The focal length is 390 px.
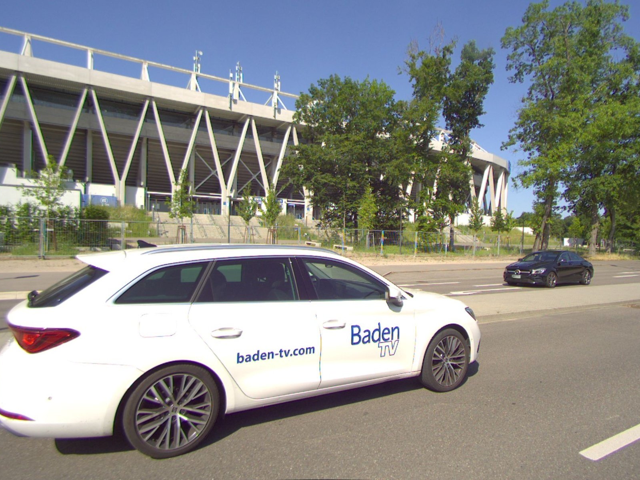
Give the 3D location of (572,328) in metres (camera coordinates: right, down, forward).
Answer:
(4.47, 1.50, 6.89)

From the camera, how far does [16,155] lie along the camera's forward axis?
65.9 m

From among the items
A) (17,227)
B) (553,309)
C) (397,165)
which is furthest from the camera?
(397,165)

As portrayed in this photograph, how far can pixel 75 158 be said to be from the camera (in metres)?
69.4

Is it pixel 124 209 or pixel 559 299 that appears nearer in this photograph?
pixel 559 299

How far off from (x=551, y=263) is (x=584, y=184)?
3024cm

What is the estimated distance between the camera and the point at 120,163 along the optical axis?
72.9 metres

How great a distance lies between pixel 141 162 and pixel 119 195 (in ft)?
35.7

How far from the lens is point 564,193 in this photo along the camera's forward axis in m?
42.6

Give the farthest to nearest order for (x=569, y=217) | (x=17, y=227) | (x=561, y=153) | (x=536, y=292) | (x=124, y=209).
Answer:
(x=569, y=217), (x=124, y=209), (x=561, y=153), (x=17, y=227), (x=536, y=292)

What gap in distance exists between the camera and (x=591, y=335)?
21.2 feet

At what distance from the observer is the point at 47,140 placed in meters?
64.7

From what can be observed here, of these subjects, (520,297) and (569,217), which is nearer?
(520,297)

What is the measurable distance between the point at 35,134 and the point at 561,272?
74.5m

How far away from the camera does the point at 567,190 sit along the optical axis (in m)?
40.0

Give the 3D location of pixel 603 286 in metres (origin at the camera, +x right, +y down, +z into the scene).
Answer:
(9.25, 1.44, 12.69)

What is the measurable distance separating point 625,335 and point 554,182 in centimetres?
3622

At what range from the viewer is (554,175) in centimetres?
3327

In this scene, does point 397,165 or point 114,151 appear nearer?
point 397,165

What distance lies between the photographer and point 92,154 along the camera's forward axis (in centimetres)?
6923

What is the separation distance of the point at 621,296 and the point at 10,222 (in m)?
30.2

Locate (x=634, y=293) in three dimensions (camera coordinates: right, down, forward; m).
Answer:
(9.17, 1.48, 11.34)

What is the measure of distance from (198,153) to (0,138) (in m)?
29.5
